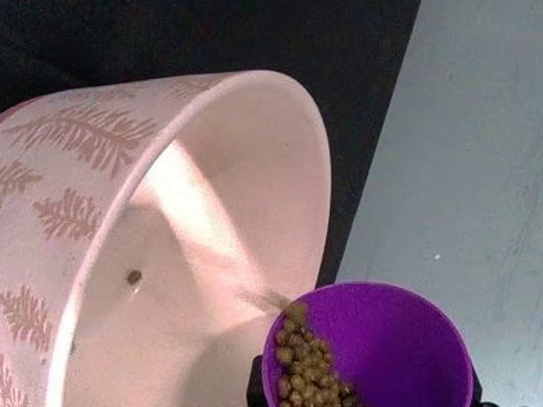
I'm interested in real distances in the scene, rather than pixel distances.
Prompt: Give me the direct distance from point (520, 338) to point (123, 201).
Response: ~69.7 centimeters.

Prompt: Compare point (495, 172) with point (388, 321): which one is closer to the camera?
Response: Point (388, 321).

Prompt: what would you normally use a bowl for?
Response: holding food

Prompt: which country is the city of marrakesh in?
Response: marrakesh is in morocco.

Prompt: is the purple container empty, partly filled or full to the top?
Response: it's partly filled, with small round tan pellets gathered on one side.

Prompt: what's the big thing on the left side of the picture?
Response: a pale pink bowl with a leafy pattern

